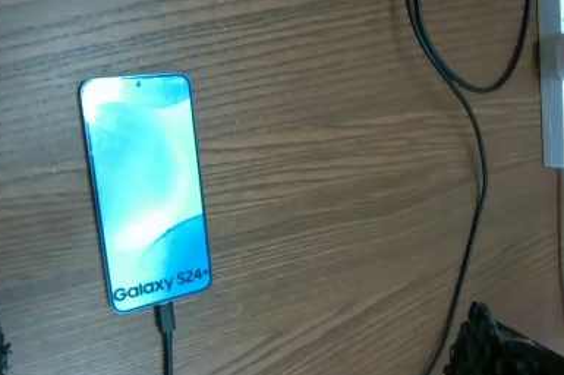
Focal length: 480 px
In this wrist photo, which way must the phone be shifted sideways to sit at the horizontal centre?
right
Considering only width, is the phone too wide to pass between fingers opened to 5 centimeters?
yes
